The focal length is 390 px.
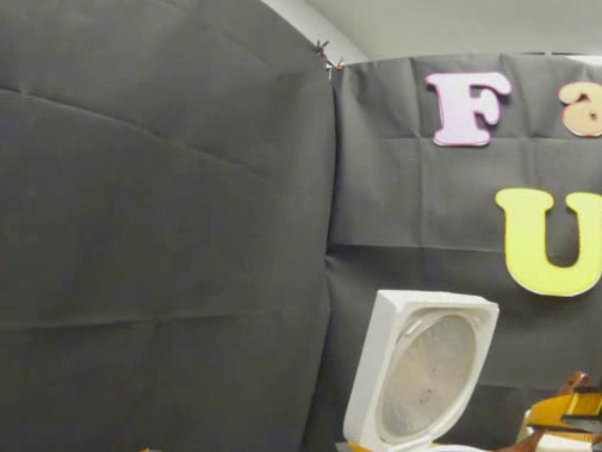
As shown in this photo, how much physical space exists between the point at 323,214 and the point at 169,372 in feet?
2.598

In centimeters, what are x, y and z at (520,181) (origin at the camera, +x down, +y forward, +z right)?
(-18.1, 103.3, 67.5)

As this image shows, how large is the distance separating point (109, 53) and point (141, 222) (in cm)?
40.5

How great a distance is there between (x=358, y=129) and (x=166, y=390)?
1181mm

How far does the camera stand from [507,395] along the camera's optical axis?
33.40 inches

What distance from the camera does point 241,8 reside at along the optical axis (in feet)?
3.430

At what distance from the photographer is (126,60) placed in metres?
0.660

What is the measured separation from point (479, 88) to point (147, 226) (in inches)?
48.25

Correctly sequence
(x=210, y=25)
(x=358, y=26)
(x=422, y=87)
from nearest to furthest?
(x=210, y=25) → (x=422, y=87) → (x=358, y=26)

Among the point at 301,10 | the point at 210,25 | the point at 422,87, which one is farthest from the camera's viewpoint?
the point at 301,10

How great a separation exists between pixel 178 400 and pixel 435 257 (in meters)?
0.832

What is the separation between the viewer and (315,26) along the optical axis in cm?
279.4

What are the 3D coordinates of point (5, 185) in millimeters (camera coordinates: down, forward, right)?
(-92, 447, -436)

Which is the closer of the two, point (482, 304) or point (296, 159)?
point (482, 304)

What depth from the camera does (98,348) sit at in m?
0.563

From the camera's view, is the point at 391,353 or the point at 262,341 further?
the point at 262,341

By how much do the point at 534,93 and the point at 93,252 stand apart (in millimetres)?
1414

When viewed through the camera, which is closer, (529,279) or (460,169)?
(529,279)

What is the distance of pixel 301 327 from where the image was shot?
1108 mm

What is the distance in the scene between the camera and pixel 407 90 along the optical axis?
1.350m

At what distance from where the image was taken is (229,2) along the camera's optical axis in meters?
0.995

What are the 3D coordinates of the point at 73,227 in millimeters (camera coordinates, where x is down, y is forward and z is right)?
(-11, 550, -373)

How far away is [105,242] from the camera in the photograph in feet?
1.983
